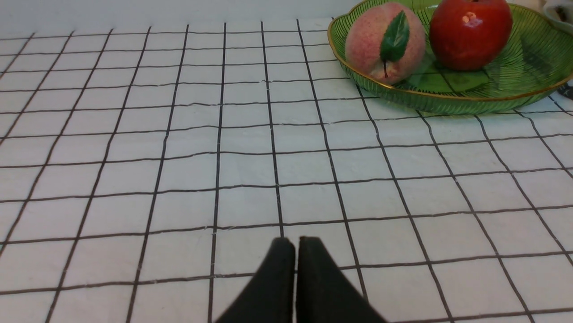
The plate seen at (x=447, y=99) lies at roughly 35.3cm from the camera.
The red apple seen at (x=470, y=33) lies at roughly 39.4cm from the camera.
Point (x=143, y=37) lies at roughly 49.2cm from the camera.
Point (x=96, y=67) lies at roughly 44.0cm from the camera.
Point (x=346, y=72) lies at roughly 40.5cm from the camera.
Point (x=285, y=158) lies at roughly 33.7cm from the camera.
